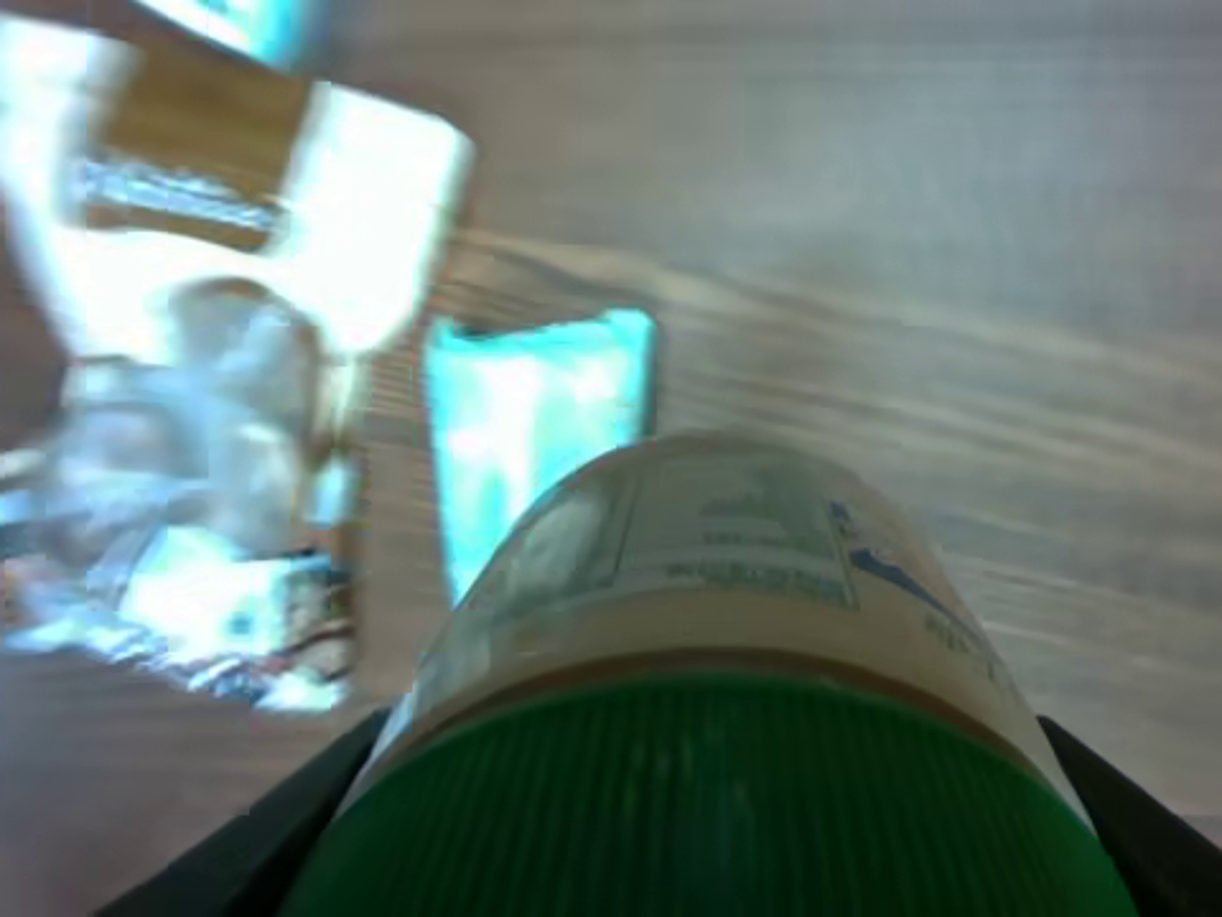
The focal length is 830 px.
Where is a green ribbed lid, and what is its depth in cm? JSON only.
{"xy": [668, 793], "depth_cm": 5.6}
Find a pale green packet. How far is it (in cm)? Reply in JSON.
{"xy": [538, 393], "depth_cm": 26.8}
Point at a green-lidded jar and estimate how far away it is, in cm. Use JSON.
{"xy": [714, 727], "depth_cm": 6.0}
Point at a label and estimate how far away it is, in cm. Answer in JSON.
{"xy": [714, 543], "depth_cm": 8.2}
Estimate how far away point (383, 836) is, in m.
0.059
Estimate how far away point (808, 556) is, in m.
0.082
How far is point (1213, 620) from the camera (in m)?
0.286
